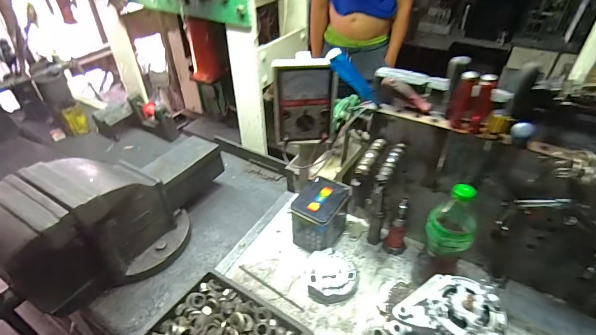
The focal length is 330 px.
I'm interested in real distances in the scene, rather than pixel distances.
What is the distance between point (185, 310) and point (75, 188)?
1.031 ft

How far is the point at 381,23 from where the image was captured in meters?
1.689

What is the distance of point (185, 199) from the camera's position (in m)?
0.886

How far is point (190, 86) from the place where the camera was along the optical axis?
5.702 feet

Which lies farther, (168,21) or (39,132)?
(168,21)

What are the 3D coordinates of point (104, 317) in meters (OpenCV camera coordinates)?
(-0.415, 0.322, 0.715)

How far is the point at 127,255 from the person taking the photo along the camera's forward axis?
2.495 ft

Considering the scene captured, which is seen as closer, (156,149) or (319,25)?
(156,149)

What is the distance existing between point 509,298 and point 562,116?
0.384m

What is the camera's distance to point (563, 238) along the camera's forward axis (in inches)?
22.62

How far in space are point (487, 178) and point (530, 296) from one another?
0.279 meters

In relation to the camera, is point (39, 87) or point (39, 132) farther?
point (39, 132)

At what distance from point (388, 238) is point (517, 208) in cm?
28.2

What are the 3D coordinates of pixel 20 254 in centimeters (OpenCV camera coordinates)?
(-45.4, 14.2, 54.6)

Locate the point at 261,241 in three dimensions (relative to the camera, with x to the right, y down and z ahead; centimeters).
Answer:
(-9.0, 18.4, 82.5)

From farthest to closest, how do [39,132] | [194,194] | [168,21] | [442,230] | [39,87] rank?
[168,21], [39,132], [39,87], [194,194], [442,230]

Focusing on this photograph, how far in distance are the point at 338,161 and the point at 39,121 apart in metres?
1.226

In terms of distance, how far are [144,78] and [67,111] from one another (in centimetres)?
153.1

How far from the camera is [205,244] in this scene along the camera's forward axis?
855 millimetres

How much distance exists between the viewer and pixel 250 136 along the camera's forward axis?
119.7 centimetres

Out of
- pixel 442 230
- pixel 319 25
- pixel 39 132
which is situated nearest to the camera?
pixel 442 230

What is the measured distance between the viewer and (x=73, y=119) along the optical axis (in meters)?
1.237

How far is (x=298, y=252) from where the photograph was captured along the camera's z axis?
786 mm
